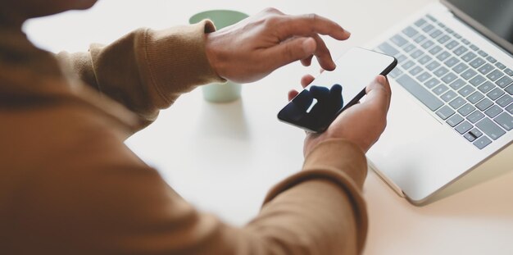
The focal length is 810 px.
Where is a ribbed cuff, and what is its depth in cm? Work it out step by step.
Pixel: (179, 58)
Endpoints: (166, 99), (190, 25)
Size in pixels = sqrt((190 - 166)^2 + (99 - 25)^2) = 78 px
Physical size ≈ 10.6 cm
Distance from the camera = focal length * physical size / size in pixels = 810 * 10.6 / 78 = 110.1 cm
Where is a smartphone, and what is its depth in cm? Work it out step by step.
Pixel: (336, 89)
Endpoints: (288, 123), (384, 54)
Size in pixels = sqrt((384 - 288)^2 + (123 - 54)^2) = 118 px
Physical size ≈ 16.4 cm
Distance from the camera = focal length * physical size / size in pixels = 810 * 16.4 / 118 = 112.6 cm
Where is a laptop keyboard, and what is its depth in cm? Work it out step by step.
Pixel: (454, 80)
Endpoints: (398, 33), (510, 129)
Size in pixels = sqrt((510 - 398)^2 + (129 - 33)^2) = 148 px
Physical size ≈ 21.2 cm
Distance from the camera = focal length * physical size / size in pixels = 810 * 21.2 / 148 = 116.0 cm
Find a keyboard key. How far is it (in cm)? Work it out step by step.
Pixel: (419, 93)
Endpoints: (400, 77), (440, 107)
Size in pixels = sqrt((440 - 400)^2 + (107 - 77)^2) = 50 px
Physical size ≈ 7.2 cm
Distance from the camera = focal length * physical size / size in pixels = 810 * 7.2 / 50 = 116.6 cm
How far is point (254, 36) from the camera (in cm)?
107.4
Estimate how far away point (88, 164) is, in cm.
75.6
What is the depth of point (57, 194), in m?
0.744
